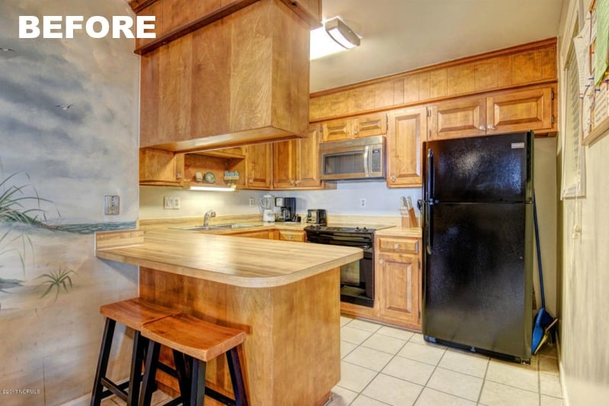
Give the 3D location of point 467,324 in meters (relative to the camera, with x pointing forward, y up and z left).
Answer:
(2.38, -0.92, -1.24)

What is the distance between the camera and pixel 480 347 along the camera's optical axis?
2344 millimetres

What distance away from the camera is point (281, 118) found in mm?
1475

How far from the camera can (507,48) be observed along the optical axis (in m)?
2.55

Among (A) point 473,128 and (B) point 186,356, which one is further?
(A) point 473,128

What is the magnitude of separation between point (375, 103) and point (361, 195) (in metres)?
1.03

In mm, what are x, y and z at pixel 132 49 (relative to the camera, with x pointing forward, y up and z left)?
(1923, 947, 1055)

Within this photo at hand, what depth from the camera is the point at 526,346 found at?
7.22ft

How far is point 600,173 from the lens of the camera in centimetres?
108

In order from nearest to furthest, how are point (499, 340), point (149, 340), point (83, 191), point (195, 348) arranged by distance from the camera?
1. point (195, 348)
2. point (149, 340)
3. point (83, 191)
4. point (499, 340)

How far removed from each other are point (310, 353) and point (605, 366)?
3.74 ft

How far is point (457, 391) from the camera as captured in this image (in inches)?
76.1

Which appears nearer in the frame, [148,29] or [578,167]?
[578,167]

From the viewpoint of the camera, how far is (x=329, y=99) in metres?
3.53

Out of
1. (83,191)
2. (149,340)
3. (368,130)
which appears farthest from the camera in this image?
(368,130)

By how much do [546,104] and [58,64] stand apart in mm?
3287

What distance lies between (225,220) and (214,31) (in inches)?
95.2

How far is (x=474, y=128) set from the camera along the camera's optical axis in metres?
2.74

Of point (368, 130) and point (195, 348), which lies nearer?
point (195, 348)

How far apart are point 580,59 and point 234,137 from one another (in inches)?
64.6

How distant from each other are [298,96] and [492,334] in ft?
7.15

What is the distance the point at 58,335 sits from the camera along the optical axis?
5.41 feet

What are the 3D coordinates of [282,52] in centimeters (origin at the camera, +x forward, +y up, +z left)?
(147, 71, 10)
